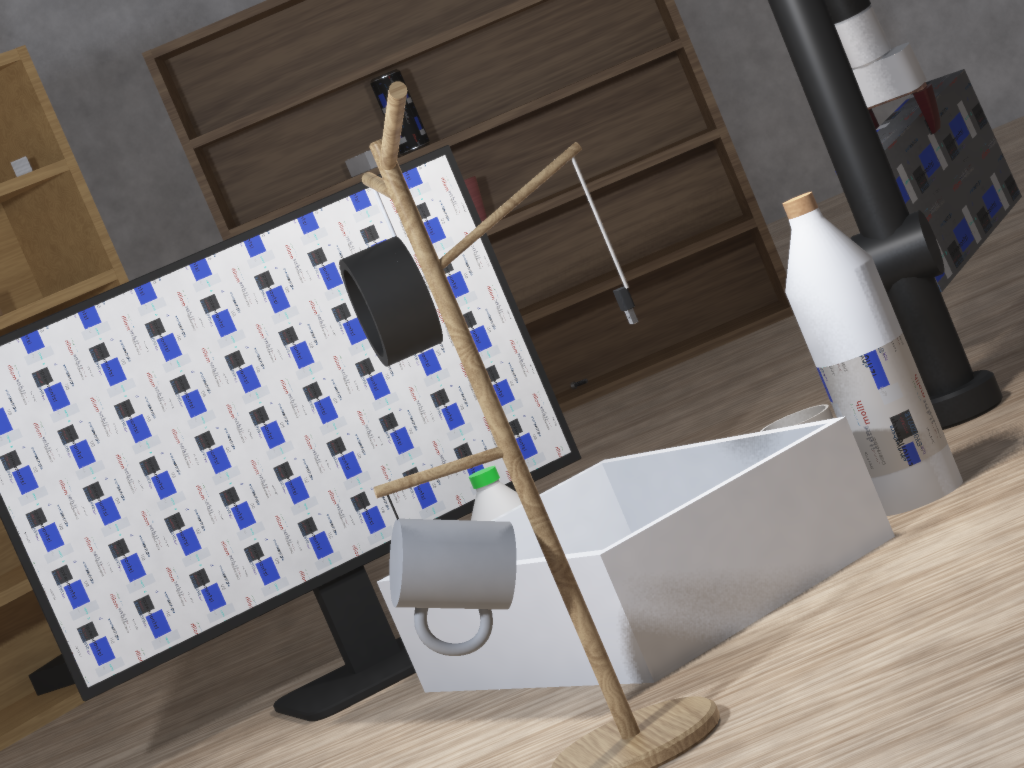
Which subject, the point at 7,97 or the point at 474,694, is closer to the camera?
the point at 474,694

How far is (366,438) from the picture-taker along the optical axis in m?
2.671

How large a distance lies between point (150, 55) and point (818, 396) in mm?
1377

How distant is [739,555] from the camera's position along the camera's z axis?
221.2 centimetres

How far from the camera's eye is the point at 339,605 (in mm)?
2662

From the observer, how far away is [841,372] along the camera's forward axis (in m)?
2.373

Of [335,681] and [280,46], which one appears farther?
[280,46]

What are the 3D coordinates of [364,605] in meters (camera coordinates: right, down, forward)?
(-0.156, 0.234, 2.672)

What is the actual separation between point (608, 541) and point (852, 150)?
489mm

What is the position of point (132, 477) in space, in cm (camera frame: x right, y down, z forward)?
(-38.8, 9.6, 257.9)

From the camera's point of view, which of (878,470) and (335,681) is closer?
(878,470)

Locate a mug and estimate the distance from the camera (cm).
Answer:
(452, 573), 189.3 cm

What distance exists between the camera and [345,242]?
2.673m

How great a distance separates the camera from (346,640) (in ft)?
8.736

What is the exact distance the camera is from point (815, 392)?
128.83 inches

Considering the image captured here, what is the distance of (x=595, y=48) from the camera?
421.0 cm

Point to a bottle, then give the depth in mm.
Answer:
(866,362), 2362 mm

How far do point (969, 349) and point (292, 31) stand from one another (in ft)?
5.017

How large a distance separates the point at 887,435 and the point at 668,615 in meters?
0.336
